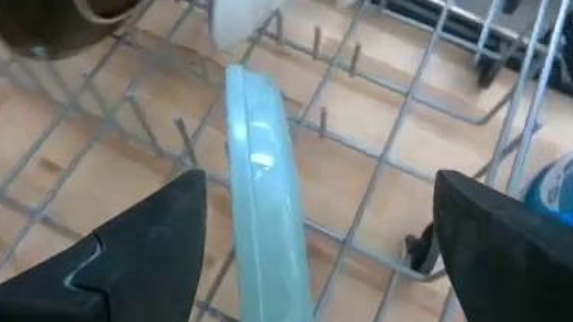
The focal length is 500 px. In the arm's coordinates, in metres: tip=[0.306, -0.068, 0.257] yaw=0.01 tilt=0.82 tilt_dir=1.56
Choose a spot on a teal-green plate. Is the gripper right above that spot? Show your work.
Teal-green plate: pixel (271, 239)
Spot straight below the gripper: (295, 301)
Gap right in the image ~ -0.015 m
Gap up in the image ~ -0.002 m
Image right, in the arm's axes = (cos(yaw), sin(yaw)) = (cos(0.01), sin(0.01)) = (1.000, 0.010)
Image up, in the arm's axes = (-sin(yaw), cos(yaw)) = (-0.010, 1.000)
Move = gap right * image right + gap up * image up = -0.015 * (1.000, 0.010) + (-0.002) * (-0.010, 1.000) = (-0.015, -0.002) m
Goal = tip + move = (0.306, -0.068) + (-0.015, -0.002) = (0.291, -0.070) m
Length of the move = sqrt((-0.015)**2 + (-0.002)**2) = 0.015 m
Lined up (within 0.02 m)? 0.015 < 0.02, so yes
